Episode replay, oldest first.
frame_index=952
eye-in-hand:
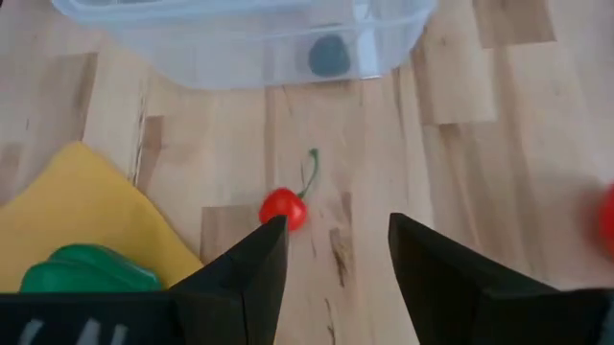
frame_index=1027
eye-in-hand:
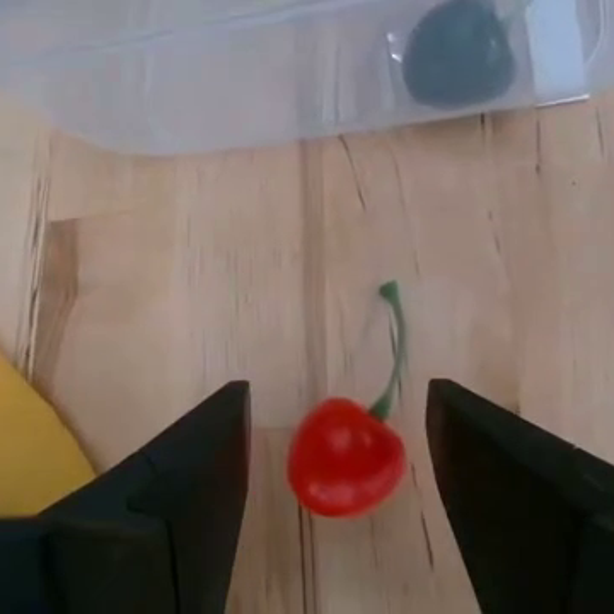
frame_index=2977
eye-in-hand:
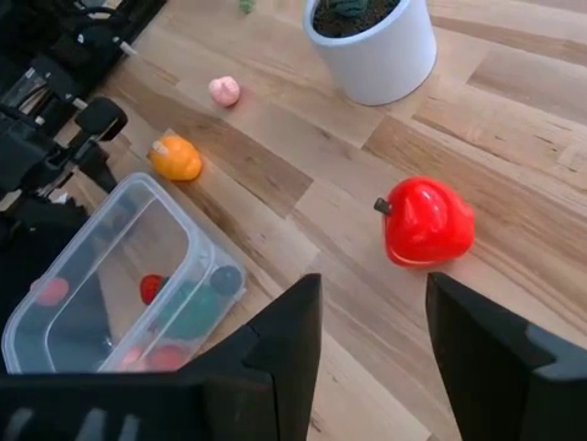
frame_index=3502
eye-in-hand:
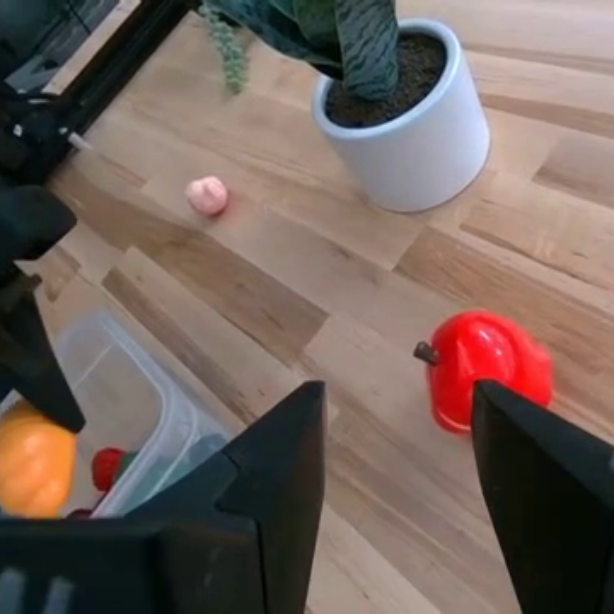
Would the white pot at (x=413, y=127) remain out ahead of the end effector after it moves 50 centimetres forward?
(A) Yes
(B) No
(B)

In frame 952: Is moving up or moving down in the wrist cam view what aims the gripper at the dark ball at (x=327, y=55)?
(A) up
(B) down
(A)

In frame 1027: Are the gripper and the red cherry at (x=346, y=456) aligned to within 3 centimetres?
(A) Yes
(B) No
(A)

